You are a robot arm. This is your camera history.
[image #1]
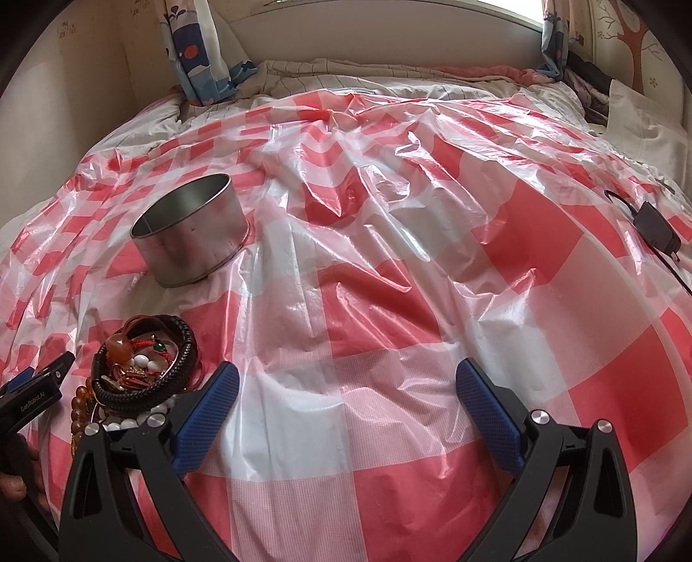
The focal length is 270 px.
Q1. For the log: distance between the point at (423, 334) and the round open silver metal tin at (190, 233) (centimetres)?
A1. 15.8 cm

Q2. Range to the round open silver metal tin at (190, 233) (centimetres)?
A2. 15.5 cm

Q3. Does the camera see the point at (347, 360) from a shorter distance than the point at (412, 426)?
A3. Nope

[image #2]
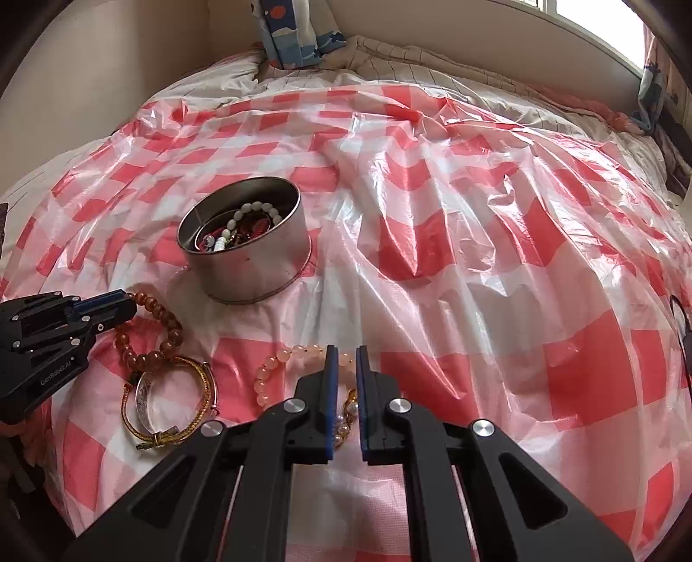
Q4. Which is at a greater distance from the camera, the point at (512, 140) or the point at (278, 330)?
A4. The point at (512, 140)

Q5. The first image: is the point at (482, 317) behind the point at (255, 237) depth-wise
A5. Nope

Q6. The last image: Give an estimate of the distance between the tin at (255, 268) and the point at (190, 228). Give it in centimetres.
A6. 7.9 cm

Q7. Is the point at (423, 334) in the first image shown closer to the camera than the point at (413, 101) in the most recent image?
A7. Yep

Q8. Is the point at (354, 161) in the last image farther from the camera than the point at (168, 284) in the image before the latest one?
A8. Yep

